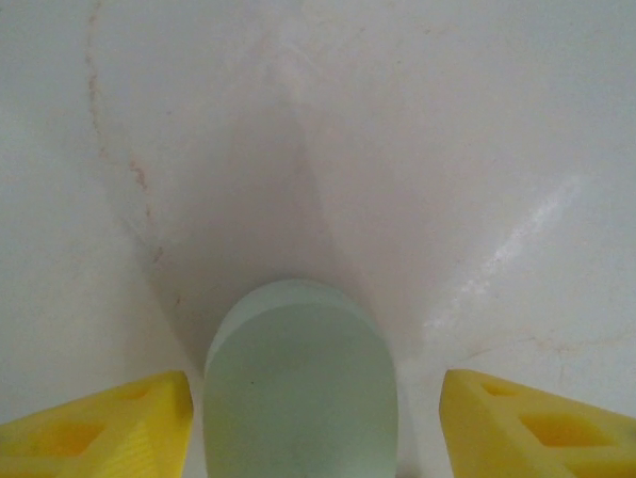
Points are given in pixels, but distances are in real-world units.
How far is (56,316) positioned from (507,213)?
114 millimetres

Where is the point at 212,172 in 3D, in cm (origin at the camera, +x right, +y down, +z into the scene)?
(-2.4, -1.5, 9.6)

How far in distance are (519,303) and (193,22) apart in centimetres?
10.7

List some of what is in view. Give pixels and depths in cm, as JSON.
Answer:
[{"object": "mint pebble-shaped case", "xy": [300, 408], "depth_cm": 7.9}]

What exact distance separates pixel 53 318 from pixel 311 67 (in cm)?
8.4

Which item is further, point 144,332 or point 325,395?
point 144,332

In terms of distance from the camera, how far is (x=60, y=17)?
0.280 feet

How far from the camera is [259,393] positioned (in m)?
0.078

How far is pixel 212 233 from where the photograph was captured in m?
0.099

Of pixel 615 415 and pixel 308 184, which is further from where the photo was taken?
pixel 308 184

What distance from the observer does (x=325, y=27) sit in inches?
3.67

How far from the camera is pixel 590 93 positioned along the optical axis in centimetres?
10.5

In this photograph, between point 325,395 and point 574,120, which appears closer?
point 325,395

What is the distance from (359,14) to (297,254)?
57 mm

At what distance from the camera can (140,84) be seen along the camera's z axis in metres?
0.090

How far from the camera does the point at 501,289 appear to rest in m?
0.112

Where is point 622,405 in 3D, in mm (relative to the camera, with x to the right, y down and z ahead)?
(91, 50, 126)

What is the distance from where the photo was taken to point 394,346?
11.1cm
